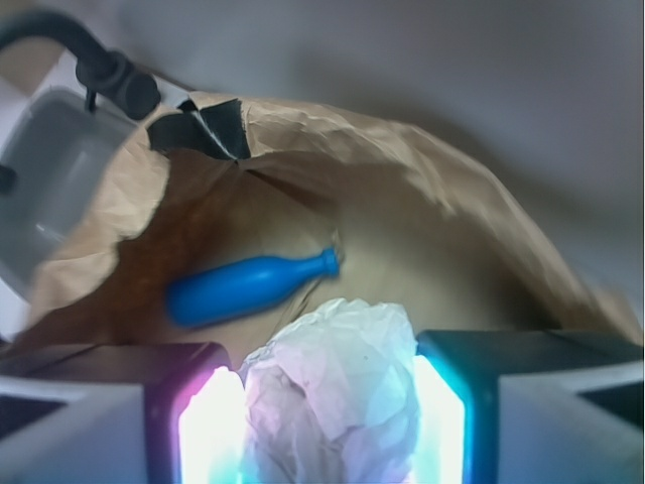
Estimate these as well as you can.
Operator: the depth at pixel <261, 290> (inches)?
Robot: 8.5in
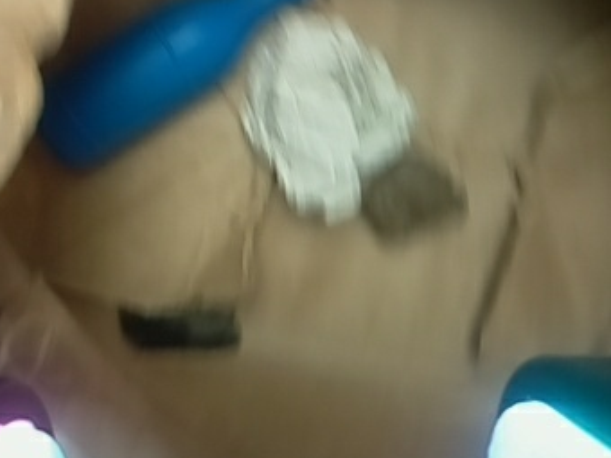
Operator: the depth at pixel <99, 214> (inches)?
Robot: 9.0in
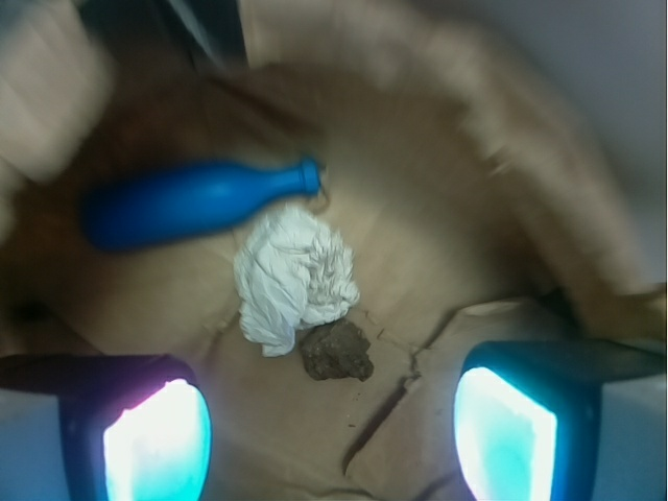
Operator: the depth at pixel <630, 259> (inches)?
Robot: 3.9in
